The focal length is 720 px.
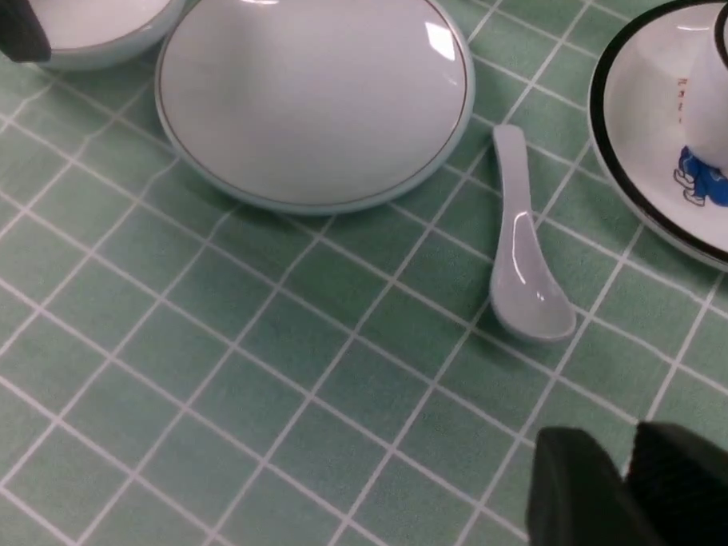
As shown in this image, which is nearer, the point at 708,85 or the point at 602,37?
the point at 708,85

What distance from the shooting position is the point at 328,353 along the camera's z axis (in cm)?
36.9

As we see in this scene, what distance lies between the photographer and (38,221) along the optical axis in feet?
1.303

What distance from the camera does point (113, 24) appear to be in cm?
43.5

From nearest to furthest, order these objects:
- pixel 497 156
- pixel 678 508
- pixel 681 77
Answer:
pixel 678 508, pixel 497 156, pixel 681 77

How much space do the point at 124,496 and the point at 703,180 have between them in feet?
1.146

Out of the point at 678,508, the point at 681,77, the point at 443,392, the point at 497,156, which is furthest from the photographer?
the point at 681,77

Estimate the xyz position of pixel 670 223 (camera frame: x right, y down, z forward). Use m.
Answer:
(0.159, -0.026, 0.383)

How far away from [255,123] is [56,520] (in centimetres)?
23.2

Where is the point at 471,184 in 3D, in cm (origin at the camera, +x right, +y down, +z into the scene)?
(6.1, -5.0, 41.5)

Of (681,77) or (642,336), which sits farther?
(681,77)

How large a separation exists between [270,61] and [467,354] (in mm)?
210

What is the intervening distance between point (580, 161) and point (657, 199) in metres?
0.047

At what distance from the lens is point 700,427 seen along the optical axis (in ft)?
1.182

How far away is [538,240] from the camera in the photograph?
0.392 meters

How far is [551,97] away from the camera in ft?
1.454

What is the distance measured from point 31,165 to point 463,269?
251 mm

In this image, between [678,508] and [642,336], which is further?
[642,336]

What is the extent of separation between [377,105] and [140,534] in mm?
262

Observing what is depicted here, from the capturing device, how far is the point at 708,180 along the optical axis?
0.414 meters

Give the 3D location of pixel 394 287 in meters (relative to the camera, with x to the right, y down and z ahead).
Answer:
(0.016, 0.008, 0.387)

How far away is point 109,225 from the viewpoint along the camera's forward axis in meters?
0.397

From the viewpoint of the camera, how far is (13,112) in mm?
427
